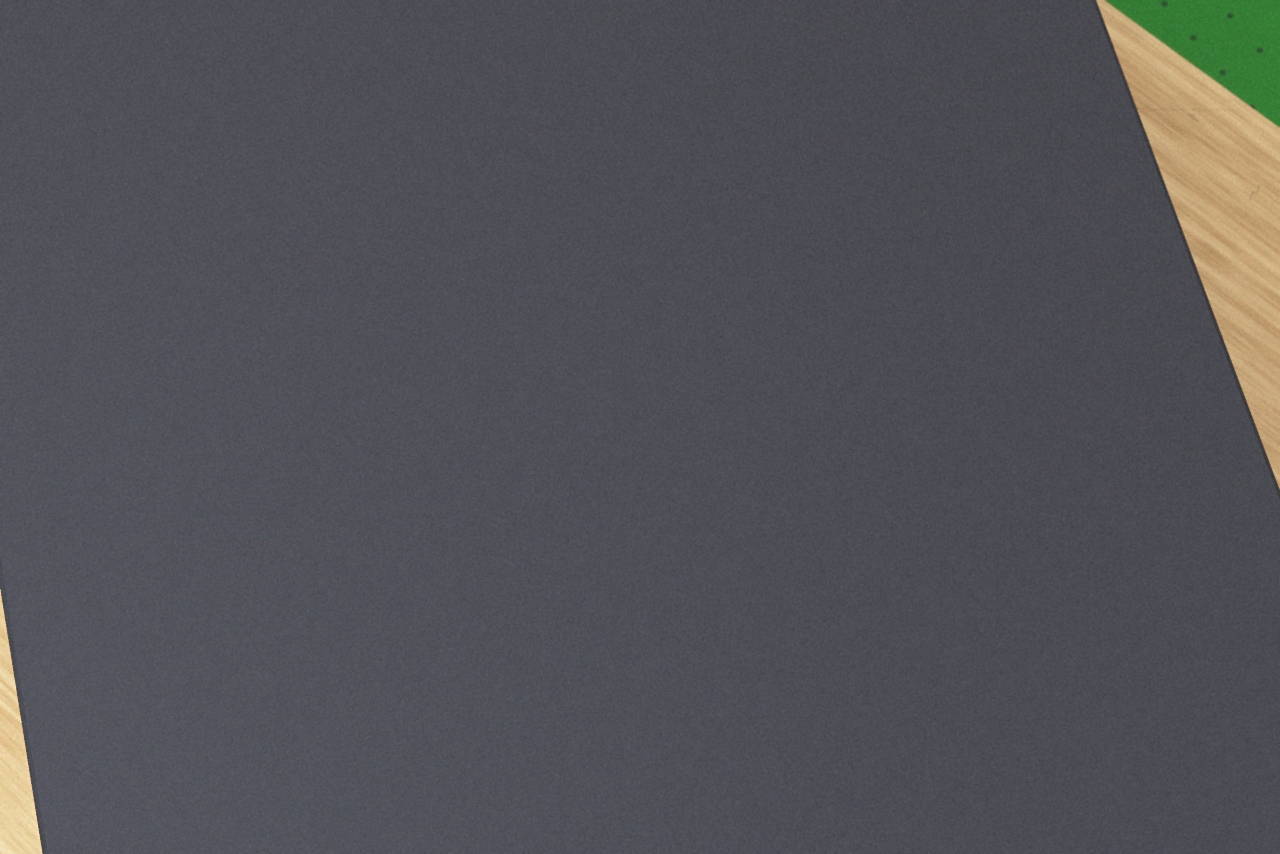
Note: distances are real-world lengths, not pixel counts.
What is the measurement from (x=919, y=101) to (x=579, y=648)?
0.09 meters

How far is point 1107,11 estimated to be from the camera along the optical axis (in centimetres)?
39.6

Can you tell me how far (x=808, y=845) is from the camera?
0.28 meters

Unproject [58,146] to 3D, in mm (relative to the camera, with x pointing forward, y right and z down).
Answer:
(311, -78, -38)

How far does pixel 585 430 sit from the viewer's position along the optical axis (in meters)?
0.30

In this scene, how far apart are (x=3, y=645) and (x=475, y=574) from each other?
101 millimetres

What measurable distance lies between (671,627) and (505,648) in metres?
0.02

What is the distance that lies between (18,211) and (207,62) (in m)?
0.03

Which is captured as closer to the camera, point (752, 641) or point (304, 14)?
point (752, 641)

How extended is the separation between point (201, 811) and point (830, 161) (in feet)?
0.39

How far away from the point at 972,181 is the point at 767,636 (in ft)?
0.23

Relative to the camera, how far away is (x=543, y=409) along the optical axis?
29.8 cm

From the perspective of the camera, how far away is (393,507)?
293 millimetres

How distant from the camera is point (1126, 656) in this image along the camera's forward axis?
0.29 meters

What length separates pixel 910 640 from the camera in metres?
0.29

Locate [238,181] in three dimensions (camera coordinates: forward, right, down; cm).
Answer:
(30.9, -5.4, -3.3)

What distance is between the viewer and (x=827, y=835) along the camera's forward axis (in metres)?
0.28

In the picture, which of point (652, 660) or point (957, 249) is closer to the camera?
point (652, 660)

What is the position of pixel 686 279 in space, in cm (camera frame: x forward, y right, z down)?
(30.4, 0.6, -1.9)

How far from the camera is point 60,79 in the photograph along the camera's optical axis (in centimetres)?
31.5
